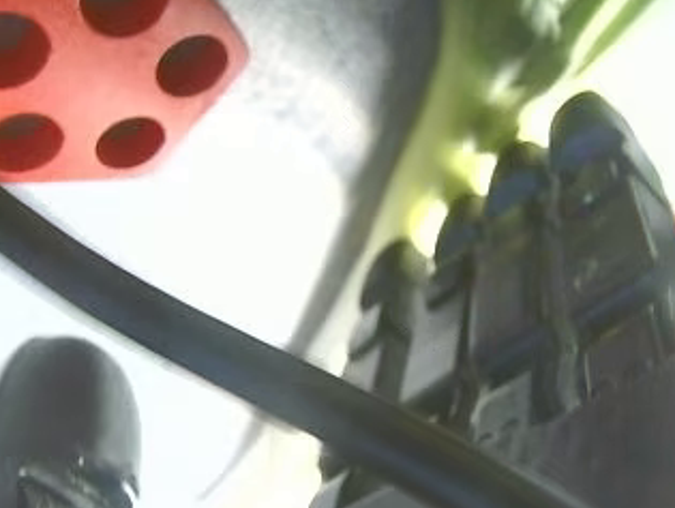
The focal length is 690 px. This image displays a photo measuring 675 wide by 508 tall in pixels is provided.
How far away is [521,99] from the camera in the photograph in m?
0.152

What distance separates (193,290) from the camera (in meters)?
0.200

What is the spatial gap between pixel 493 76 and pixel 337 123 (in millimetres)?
40

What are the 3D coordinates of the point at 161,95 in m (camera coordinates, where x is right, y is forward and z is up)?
(-0.030, 0.124, 0.027)

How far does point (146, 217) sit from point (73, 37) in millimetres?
60

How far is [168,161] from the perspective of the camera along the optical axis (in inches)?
5.94

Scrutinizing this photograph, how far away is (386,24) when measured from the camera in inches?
5.93

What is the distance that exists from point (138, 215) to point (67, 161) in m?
0.036

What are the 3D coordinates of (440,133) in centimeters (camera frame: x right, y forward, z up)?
(2.4, 16.3, 2.7)

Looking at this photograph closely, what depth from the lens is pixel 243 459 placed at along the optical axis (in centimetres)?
37.8

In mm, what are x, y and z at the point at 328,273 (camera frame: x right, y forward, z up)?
(-3, 236, -7)

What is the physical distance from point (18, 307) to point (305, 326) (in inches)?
4.71

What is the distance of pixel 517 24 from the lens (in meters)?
0.138

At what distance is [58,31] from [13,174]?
0.029 metres

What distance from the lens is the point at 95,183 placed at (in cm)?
14.5

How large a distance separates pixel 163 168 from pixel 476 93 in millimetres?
68

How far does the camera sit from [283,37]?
140 mm

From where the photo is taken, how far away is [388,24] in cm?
15.1
